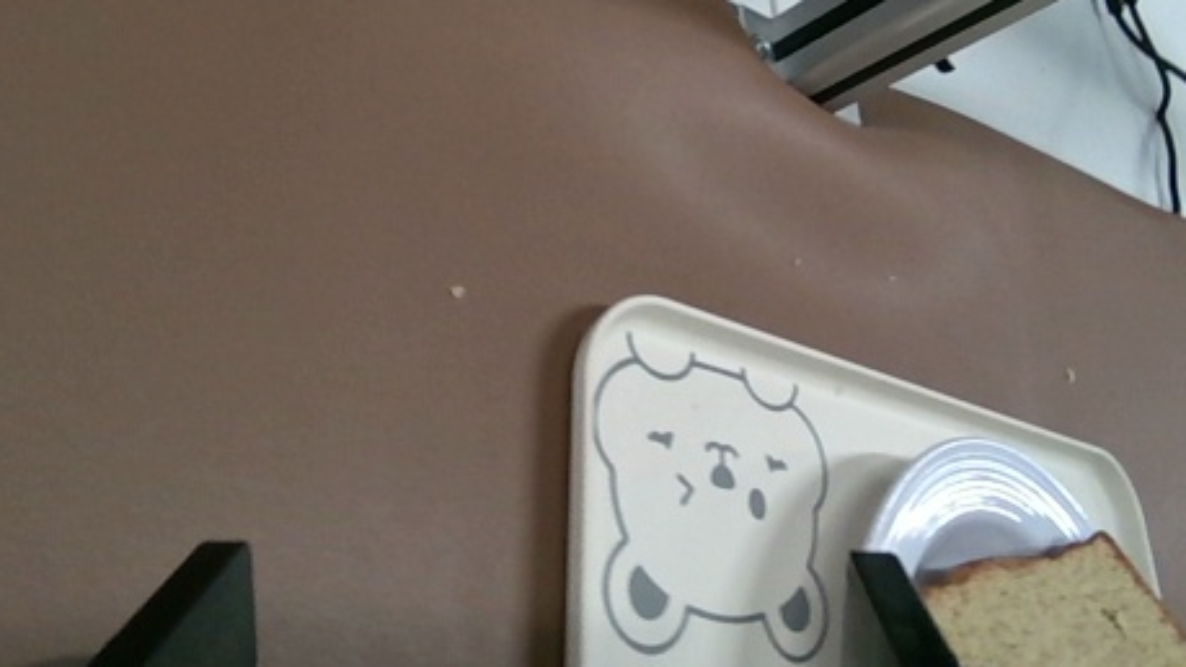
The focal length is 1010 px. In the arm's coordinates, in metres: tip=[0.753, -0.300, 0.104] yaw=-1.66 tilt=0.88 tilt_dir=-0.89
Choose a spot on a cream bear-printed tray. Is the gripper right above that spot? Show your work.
Cream bear-printed tray: at (742, 453)
Going straight down, the gripper lands at: (282, 650)
Offset right in the picture ~ 0.161 m
Offset up in the picture ~ 0.073 m
Picture right, in the arm's axes = (cos(yaw), sin(yaw)) = (cos(-1.66), sin(-1.66)) = (-0.089, -0.996)
Picture up, in the arm's axes = (-sin(yaw), cos(yaw)) = (0.996, -0.089)
Move = offset right * picture right + offset up * picture up = 0.161 * (-0.089, -0.996) + 0.073 * (0.996, -0.089) = (0.058, -0.167) m
Goal = tip + move = (0.753, -0.300) + (0.058, -0.167) = (0.811, -0.467) m
Distance to move = sqrt(0.058**2 + (-0.167)**2) = 0.177 m
Lined up (within 0.02 m)? 0.177 >= 0.02, so no
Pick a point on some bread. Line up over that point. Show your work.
Bread: at (1076, 621)
Going straight down, the gripper lands at: (282, 650)
Offset right in the picture ~ 0.284 m
Offset up in the picture ~ 0.017 m
Picture right, in the arm's axes = (cos(yaw), sin(yaw)) = (cos(-1.66), sin(-1.66)) = (-0.089, -0.996)
Picture up, in the arm's axes = (-sin(yaw), cos(yaw)) = (0.996, -0.089)
Move = offset right * picture right + offset up * picture up = 0.284 * (-0.089, -0.996) + 0.017 * (0.996, -0.089) = (-0.008, -0.284) m
Goal = tip + move = (0.753, -0.300) + (-0.008, -0.284) = (0.745, -0.584) m
Distance to move = sqrt((-0.008)**2 + (-0.284)**2) = 0.284 m
Lined up already (within 0.02 m)? 0.284 >= 0.02, so no
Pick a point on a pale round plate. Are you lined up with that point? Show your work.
Pale round plate: at (972, 500)
Going straight down, the gripper lands at: (282, 650)
Offset right in the picture ~ 0.261 m
Offset up in the picture ~ 0.063 m
Picture right, in the arm's axes = (cos(yaw), sin(yaw)) = (cos(-1.66), sin(-1.66)) = (-0.089, -0.996)
Picture up, in the arm's axes = (-sin(yaw), cos(yaw)) = (0.996, -0.089)
Move = offset right * picture right + offset up * picture up = 0.261 * (-0.089, -0.996) + 0.063 * (0.996, -0.089) = (0.040, -0.266) m
Goal = tip + move = (0.753, -0.300) + (0.040, -0.266) = (0.793, -0.566) m
Distance to move = sqrt(0.040**2 + (-0.266)**2) = 0.269 m
Lined up (within 0.02 m)? 0.269 >= 0.02, so no
